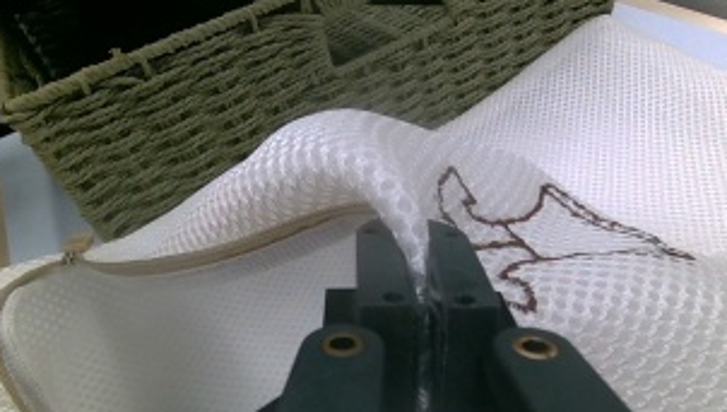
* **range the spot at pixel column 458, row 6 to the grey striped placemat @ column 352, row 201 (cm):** no grey striped placemat visible
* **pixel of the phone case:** no phone case in view
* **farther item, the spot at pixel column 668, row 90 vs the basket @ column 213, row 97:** spot at pixel column 668, row 90
